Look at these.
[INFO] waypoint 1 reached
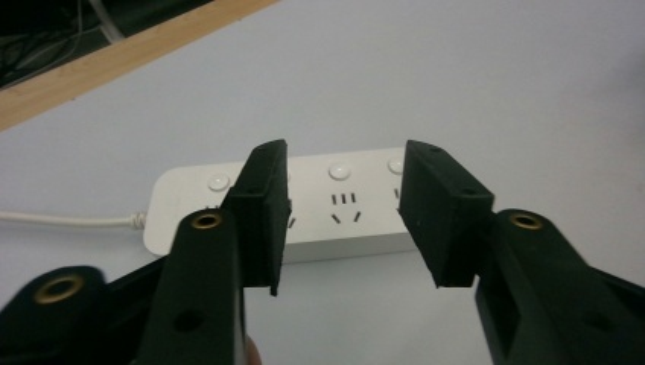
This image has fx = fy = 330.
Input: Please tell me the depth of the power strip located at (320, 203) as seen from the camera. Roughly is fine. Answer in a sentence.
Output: The distance between the lens and the power strip located at (320, 203) is 0.22 m.
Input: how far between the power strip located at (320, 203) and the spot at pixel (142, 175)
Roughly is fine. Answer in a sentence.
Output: A straight line from the power strip located at (320, 203) to the spot at pixel (142, 175) would be 0.16 m long.
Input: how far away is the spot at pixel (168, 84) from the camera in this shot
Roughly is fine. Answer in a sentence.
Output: The distance from the camera to the spot at pixel (168, 84) is 0.34 m.
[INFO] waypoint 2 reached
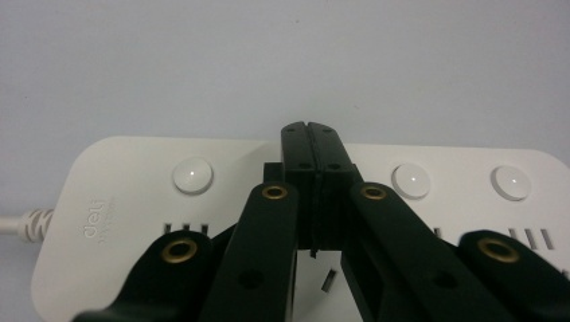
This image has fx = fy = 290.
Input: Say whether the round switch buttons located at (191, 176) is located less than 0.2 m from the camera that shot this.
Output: Yes.
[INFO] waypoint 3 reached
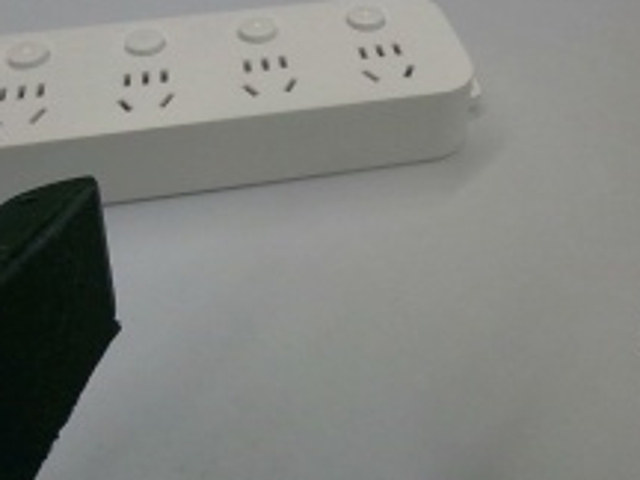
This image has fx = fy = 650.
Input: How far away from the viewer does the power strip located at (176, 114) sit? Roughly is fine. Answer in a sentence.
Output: The distance between the lens and the power strip located at (176, 114) is 0.21 m.
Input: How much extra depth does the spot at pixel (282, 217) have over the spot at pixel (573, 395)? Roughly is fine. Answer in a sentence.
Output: Along the optical axis, the spot at pixel (282, 217) is offset behind the spot at pixel (573, 395) by 0.05 m.
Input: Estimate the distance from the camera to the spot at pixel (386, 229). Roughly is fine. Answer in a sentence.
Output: The spot at pixel (386, 229) has a depth from the camera of 0.22 m.
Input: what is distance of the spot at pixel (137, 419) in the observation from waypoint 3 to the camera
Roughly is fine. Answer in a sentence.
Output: The spot at pixel (137, 419) in the observation from waypoint 3 sits 0.18 m from the camera.
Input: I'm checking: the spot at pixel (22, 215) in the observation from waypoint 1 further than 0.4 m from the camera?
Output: No.
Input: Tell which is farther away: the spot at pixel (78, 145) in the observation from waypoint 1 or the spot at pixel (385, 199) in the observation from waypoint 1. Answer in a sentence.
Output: Between the spot at pixel (385, 199) in the observation from waypoint 1 and the spot at pixel (78, 145) in the observation from waypoint 1, the one that lies farther from the camera is the spot at pixel (78, 145) in the observation from waypoint 1.
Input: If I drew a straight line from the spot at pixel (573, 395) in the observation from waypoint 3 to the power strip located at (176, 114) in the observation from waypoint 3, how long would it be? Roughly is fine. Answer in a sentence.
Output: Going straight from the spot at pixel (573, 395) in the observation from waypoint 3 to the power strip located at (176, 114) in the observation from waypoint 3 covers 0.15 m.
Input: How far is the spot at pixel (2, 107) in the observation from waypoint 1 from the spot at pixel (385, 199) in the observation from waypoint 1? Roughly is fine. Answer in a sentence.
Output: The direct distance between the spot at pixel (2, 107) in the observation from waypoint 1 and the spot at pixel (385, 199) in the observation from waypoint 1 works out to 0.42 m.
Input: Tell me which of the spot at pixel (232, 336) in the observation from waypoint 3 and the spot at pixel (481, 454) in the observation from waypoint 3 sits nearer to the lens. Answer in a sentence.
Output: Between the spot at pixel (232, 336) in the observation from waypoint 3 and the spot at pixel (481, 454) in the observation from waypoint 3, the one closer to the camera is the spot at pixel (481, 454) in the observation from waypoint 3.
